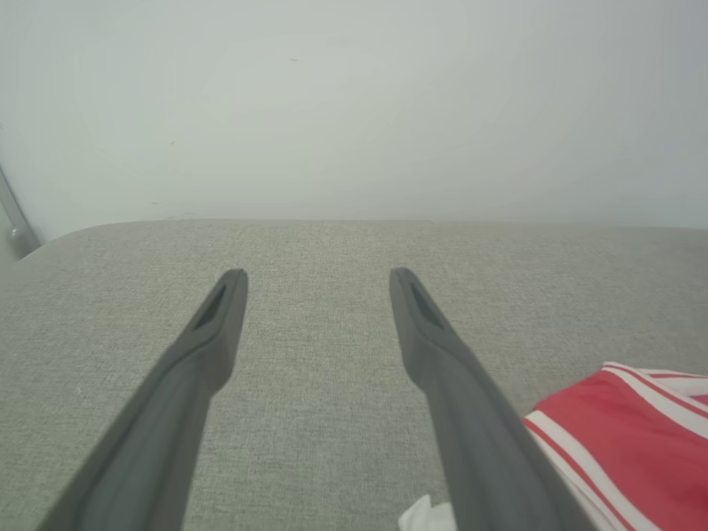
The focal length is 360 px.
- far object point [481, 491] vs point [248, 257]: Point [248, 257]
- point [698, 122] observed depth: 54.9 cm
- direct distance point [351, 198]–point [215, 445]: 48.7 cm
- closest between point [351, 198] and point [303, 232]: Point [303, 232]
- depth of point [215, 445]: 18.9 cm
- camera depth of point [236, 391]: 21.5 cm
